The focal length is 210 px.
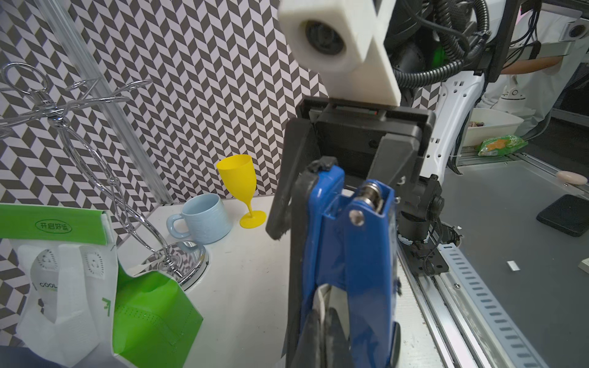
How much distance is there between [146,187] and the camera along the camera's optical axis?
0.67m

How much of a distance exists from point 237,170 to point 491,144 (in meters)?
0.84

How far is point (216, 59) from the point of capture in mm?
538

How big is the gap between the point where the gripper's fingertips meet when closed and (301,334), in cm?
2.0

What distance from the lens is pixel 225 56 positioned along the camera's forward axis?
1.757 ft

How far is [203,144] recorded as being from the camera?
2.145 feet

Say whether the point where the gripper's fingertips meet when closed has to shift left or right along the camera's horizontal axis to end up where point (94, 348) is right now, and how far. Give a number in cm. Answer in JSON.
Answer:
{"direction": "left", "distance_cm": 22.5}

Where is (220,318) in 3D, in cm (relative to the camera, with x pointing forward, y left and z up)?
(36.9, 16.8, -20.4)

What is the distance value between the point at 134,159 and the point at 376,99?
780 millimetres

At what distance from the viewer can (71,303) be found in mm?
195

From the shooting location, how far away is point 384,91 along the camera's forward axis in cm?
12.6

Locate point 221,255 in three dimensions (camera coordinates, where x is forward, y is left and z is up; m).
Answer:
(0.488, 0.216, -0.130)

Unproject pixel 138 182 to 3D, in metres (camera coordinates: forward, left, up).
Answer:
(0.642, 0.547, 0.045)

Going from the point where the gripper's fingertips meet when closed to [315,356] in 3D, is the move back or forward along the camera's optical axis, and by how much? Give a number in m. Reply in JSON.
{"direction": "back", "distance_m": 0.031}

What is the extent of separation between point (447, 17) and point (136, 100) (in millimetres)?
744

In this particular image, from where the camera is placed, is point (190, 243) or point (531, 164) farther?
point (531, 164)

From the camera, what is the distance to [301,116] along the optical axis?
161mm

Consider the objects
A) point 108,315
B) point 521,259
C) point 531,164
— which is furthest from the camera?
point 531,164

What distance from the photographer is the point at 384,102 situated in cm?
13.4

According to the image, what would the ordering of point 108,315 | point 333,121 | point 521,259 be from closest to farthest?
point 333,121, point 108,315, point 521,259

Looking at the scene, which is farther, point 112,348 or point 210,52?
point 210,52

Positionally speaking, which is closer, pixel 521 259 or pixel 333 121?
pixel 333 121

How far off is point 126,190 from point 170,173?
12.9 cm

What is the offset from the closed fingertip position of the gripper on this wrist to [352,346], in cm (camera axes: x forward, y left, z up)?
(0.7, -1.9, -1.9)

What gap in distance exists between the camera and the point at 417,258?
40.9cm

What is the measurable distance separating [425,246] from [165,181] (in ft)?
2.68

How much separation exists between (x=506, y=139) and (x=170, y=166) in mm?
1158
